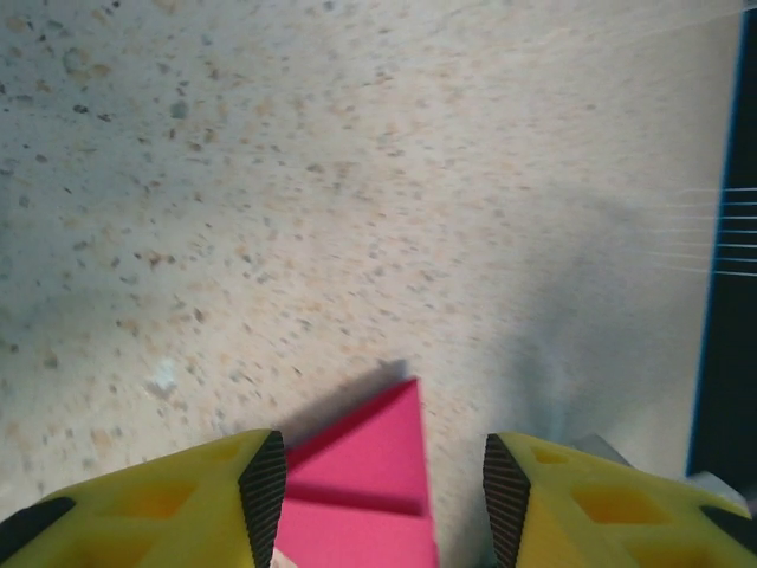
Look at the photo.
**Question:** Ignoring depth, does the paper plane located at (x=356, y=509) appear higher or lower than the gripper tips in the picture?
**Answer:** lower

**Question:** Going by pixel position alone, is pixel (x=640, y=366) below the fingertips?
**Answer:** no

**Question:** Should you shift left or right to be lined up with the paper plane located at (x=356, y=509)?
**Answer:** left

